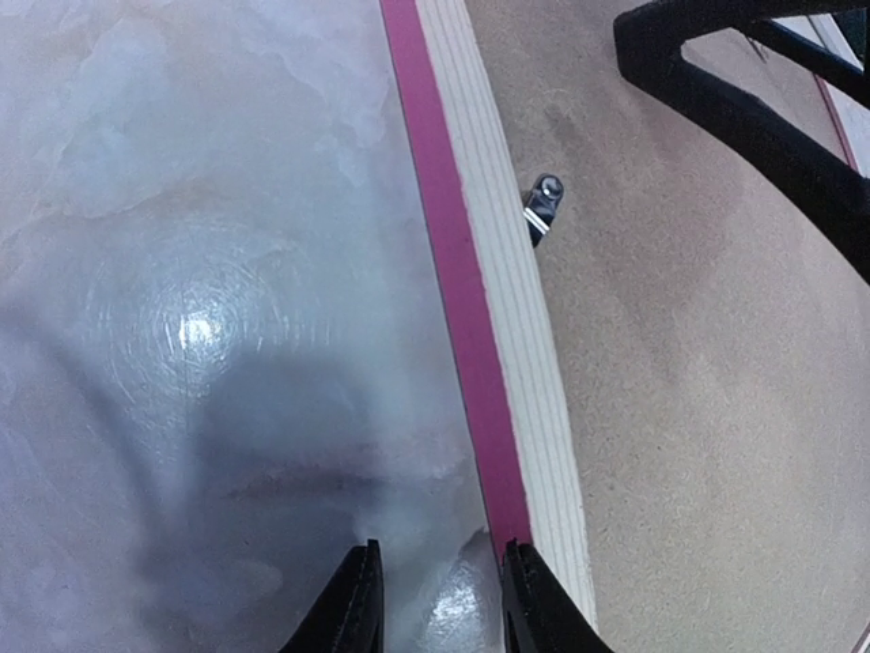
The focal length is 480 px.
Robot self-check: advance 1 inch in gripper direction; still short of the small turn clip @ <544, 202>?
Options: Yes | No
Yes
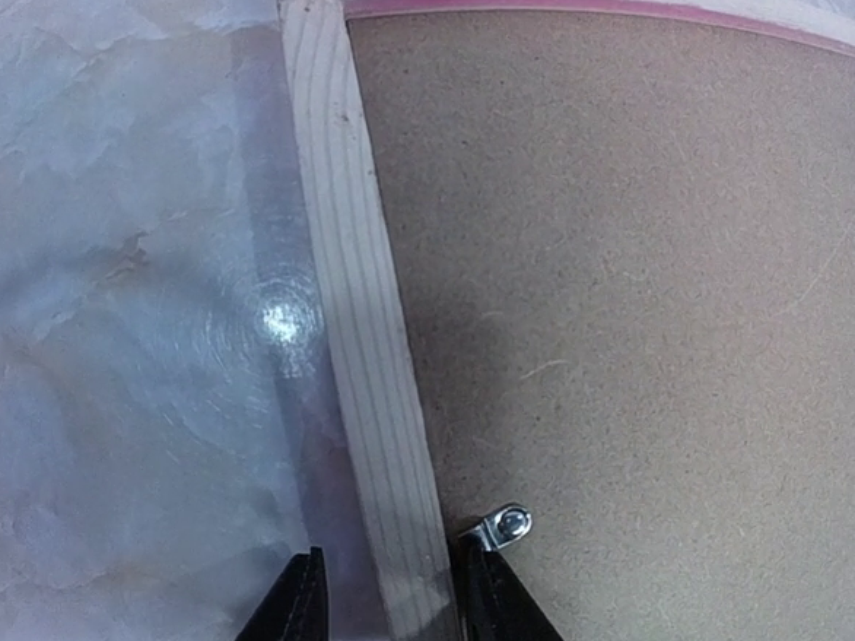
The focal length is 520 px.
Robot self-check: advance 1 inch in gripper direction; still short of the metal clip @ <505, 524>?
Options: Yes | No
No
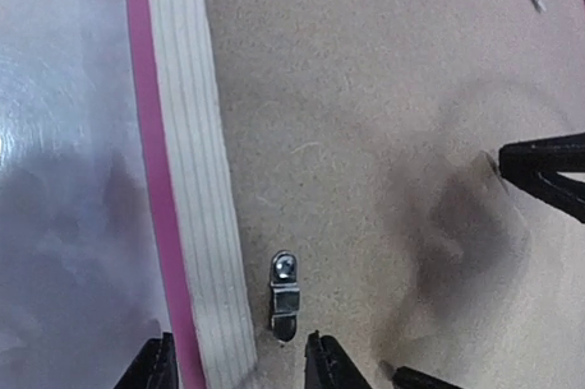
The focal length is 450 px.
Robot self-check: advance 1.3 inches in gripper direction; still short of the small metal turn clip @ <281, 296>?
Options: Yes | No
No
